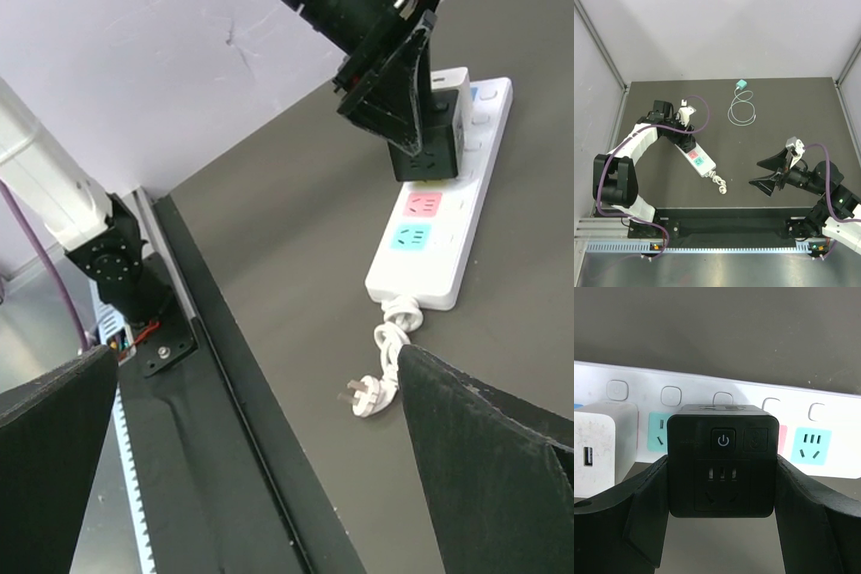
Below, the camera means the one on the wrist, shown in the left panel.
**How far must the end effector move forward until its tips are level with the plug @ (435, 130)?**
around 29.3 cm

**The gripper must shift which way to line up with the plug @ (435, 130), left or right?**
right

